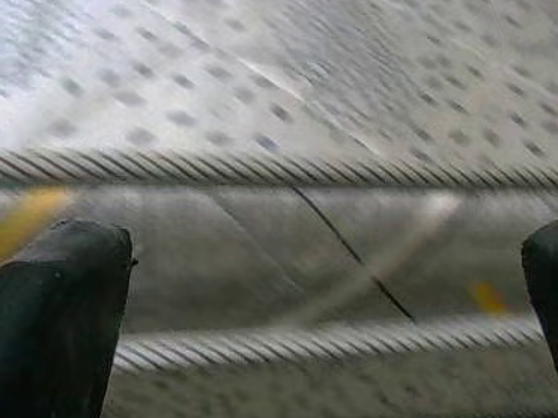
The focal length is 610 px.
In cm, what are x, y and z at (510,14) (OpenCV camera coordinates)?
(12.6, -10.6, 33.0)

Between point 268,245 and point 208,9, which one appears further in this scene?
point 208,9

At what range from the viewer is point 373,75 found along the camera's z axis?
0.271 metres

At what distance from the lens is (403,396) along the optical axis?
31.0cm

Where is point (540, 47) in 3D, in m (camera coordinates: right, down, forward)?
(0.137, -0.084, 0.316)

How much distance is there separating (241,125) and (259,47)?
5.0 centimetres

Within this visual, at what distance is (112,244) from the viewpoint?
0.092m

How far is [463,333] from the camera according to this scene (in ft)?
0.869

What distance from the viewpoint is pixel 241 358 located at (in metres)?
0.245

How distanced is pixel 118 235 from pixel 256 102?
0.156m

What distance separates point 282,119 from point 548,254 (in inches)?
6.17

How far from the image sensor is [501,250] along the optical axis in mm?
247

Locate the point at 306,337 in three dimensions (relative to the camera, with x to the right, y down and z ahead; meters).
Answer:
(0.011, 0.051, 0.245)

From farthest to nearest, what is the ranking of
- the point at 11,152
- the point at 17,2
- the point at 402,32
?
the point at 402,32 > the point at 17,2 > the point at 11,152

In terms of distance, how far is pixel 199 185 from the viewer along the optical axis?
215mm

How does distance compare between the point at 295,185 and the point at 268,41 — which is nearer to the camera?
the point at 295,185

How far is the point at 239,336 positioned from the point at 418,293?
0.074 m

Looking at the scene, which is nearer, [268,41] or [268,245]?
[268,245]

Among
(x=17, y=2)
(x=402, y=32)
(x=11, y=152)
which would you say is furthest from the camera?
(x=402, y=32)

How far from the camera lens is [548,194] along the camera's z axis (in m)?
0.250

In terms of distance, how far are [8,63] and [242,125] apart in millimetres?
91

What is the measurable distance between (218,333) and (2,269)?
0.550 ft

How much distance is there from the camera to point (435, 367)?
0.924ft
